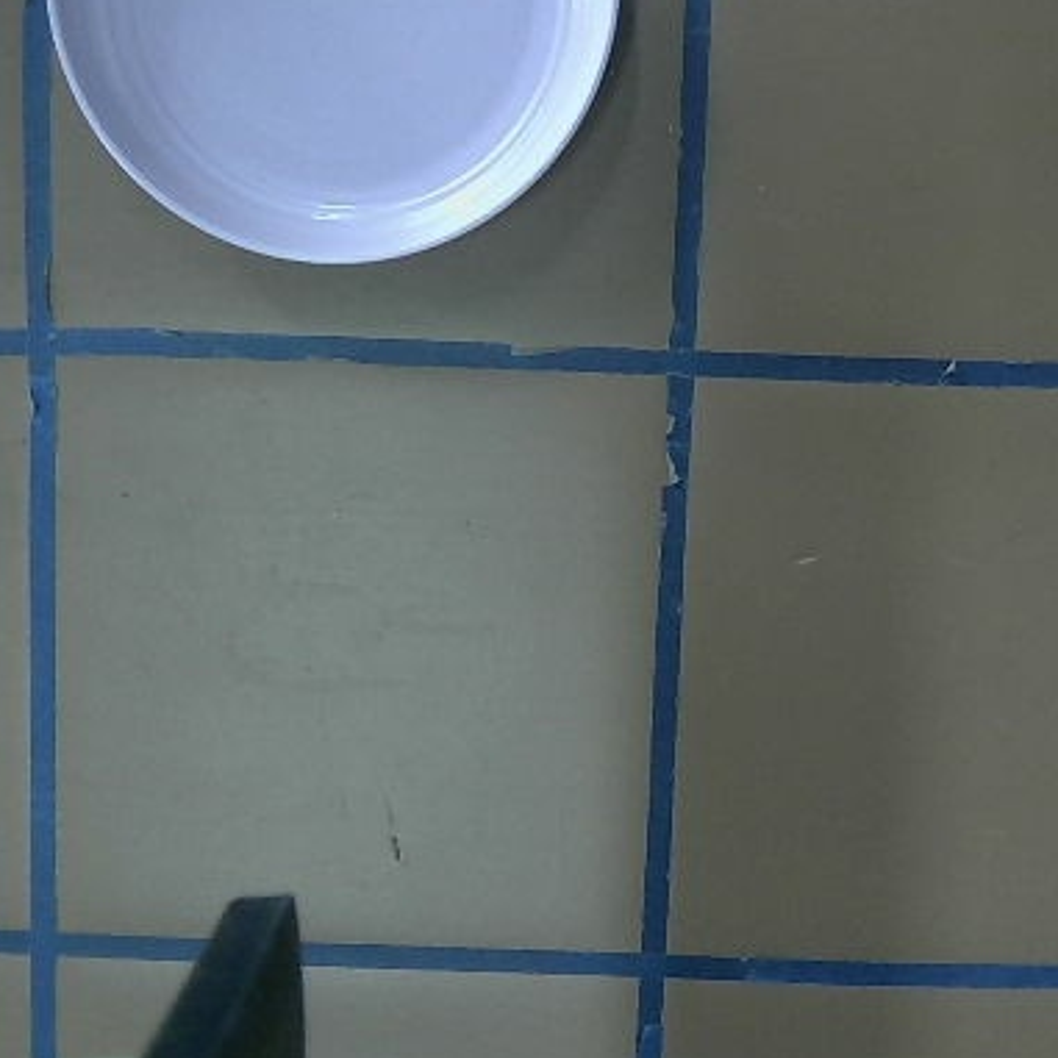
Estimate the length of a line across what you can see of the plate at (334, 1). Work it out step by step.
Physical size ≈ 19.6 cm
Opposite edges: (54, 24), (612, 24)
Size in the image = 612 - 54 = 558 px
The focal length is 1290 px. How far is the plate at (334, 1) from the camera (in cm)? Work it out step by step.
Distance from the camera = focal length · physical size / size in the image = 1290 · 19.6 / 558 = 45.3 cm
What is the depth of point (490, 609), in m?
0.500
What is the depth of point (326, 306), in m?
0.488
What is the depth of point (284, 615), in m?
0.501
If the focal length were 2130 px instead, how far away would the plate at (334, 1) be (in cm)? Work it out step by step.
Distance from the camera = focal length · physical size / size in the image = 2130 · 19.6 / 558 = 74.8 cm
